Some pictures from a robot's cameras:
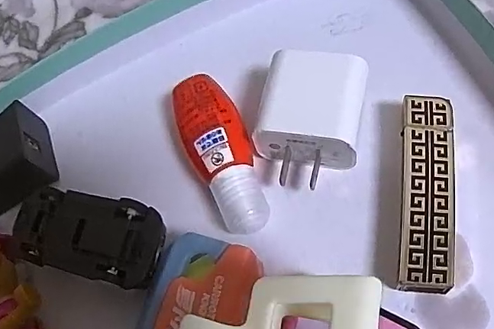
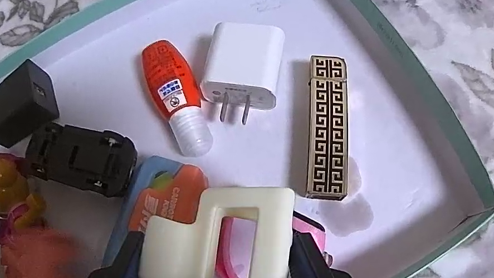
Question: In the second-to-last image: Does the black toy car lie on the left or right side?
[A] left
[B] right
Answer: A

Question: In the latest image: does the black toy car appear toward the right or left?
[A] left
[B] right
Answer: A

